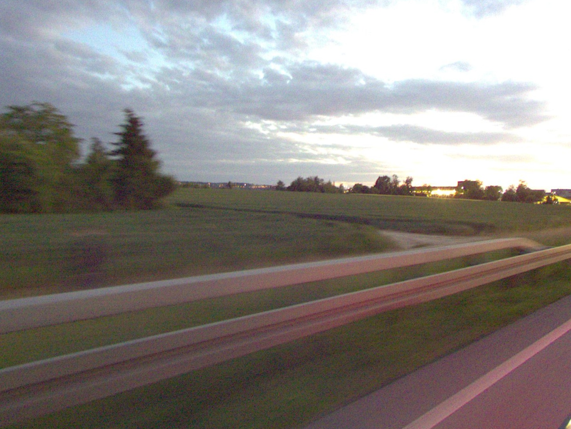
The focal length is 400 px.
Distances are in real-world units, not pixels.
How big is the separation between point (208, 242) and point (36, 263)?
5.54 meters

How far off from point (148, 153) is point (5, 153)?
12.2 metres

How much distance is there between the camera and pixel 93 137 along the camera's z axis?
43140 mm

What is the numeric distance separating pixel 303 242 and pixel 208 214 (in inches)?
552

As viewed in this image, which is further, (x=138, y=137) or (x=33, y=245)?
(x=138, y=137)

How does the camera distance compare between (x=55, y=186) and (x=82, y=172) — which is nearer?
(x=55, y=186)

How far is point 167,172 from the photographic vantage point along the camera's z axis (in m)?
37.4

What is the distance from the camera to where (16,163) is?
94.9 feet

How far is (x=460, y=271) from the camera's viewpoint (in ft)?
30.9

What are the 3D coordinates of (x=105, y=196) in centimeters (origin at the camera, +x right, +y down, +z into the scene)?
(-1557, -150, 3375)

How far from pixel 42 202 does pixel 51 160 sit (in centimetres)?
353

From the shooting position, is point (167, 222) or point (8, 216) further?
point (8, 216)

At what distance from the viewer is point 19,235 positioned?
14.1 m

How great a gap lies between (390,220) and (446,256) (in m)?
26.1

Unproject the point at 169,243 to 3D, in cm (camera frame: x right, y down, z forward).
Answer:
(-408, 98, 1386)

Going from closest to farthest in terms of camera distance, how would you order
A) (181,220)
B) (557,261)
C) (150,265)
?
1. (557,261)
2. (150,265)
3. (181,220)

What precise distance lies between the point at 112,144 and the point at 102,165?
169 inches

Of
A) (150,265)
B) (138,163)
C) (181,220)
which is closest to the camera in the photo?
(150,265)

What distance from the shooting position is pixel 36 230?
17.2 metres

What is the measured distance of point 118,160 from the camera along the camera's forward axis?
36569mm

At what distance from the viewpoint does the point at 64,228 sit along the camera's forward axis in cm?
1782

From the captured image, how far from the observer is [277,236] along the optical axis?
16.8 m

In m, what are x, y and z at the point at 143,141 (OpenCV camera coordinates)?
(-13.69, -6.71, 37.67)
